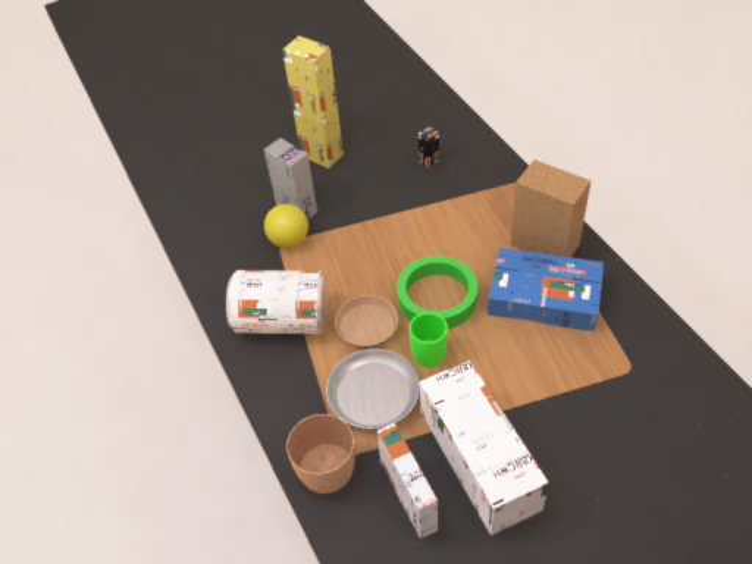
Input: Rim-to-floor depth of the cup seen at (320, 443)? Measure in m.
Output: Around 0.053 m.
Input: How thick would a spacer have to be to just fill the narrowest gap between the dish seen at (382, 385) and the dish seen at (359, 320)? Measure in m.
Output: Around 0.008 m.
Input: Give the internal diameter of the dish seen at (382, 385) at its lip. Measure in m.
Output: Around 0.101 m.
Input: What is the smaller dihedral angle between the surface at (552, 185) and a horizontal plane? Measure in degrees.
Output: Around 0°.
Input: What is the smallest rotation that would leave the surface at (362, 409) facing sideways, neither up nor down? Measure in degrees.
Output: Around 90°.
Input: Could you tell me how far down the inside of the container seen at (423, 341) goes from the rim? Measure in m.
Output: Around 0.048 m.
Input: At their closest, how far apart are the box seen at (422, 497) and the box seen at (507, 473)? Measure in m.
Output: Around 0.044 m.
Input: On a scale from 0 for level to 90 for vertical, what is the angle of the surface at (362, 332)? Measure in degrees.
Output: Around 0°.
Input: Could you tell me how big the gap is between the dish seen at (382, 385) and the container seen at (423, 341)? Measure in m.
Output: Around 0.011 m.
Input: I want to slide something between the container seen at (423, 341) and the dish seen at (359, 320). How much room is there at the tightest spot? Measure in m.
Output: Around 0.027 m.
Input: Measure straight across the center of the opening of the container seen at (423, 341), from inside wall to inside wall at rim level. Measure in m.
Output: Around 0.039 m.
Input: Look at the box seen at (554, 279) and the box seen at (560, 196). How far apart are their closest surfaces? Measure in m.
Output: Around 0.010 m.
